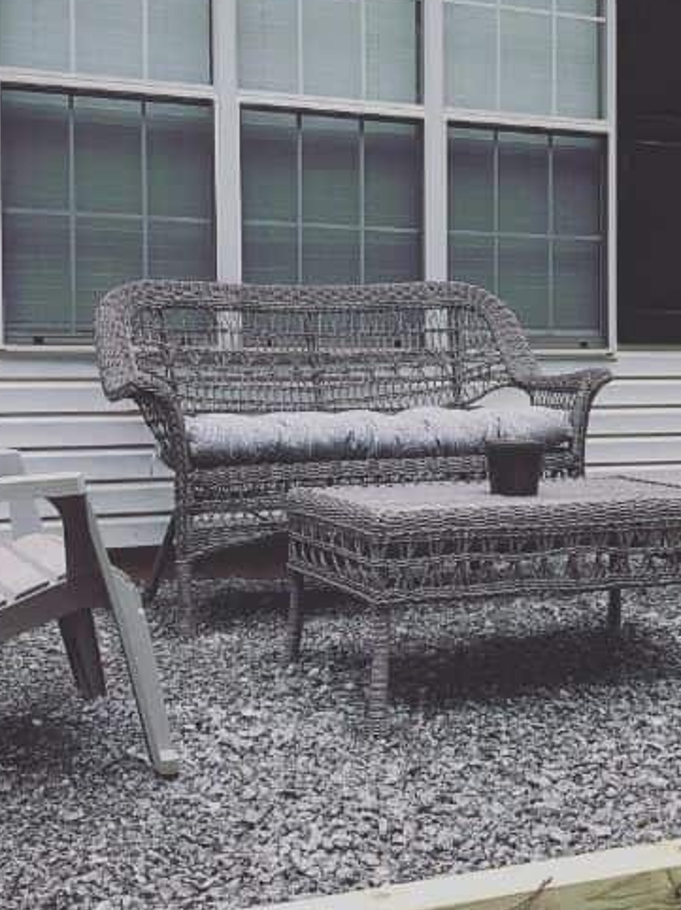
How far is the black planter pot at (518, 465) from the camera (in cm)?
285.2
